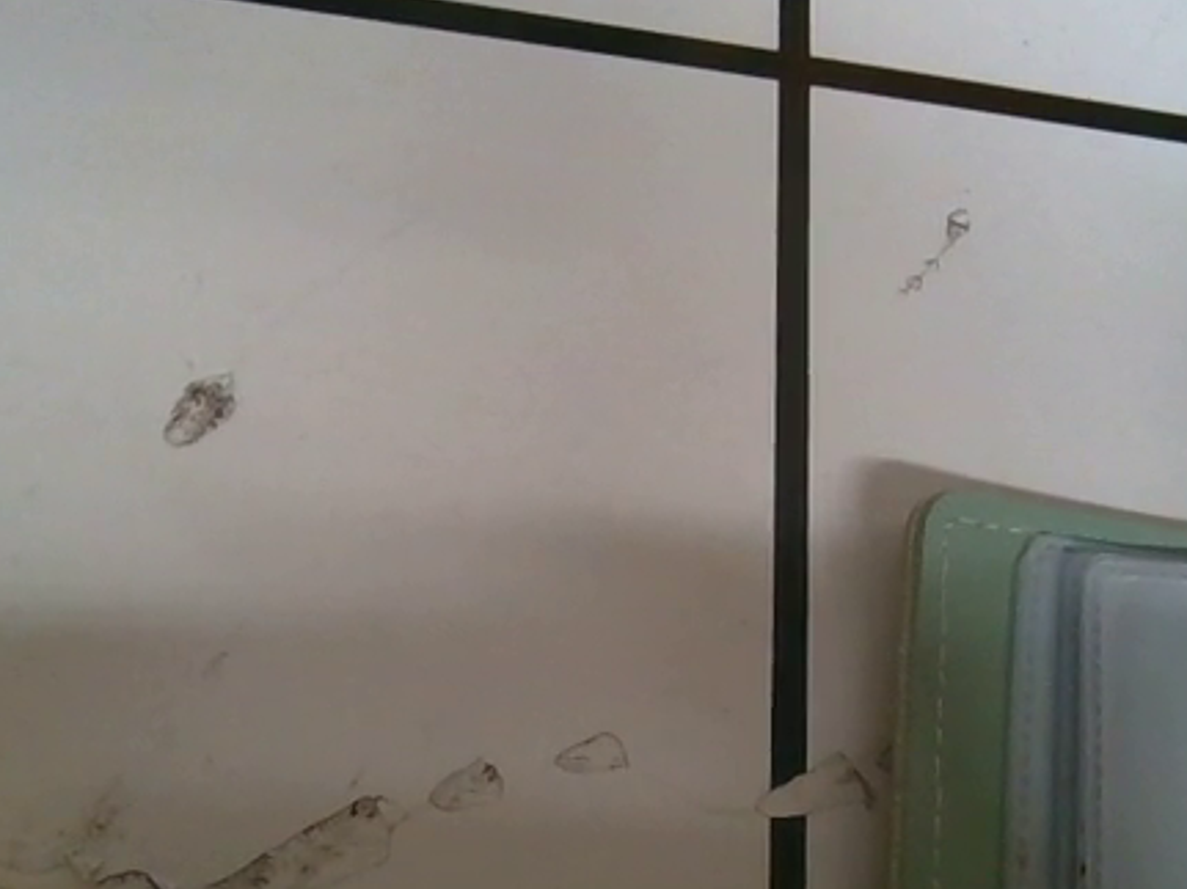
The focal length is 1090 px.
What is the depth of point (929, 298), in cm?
12.6
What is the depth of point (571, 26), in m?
0.124
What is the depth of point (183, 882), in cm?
10.2
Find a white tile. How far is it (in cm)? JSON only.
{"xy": [466, 535], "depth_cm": 11.2}
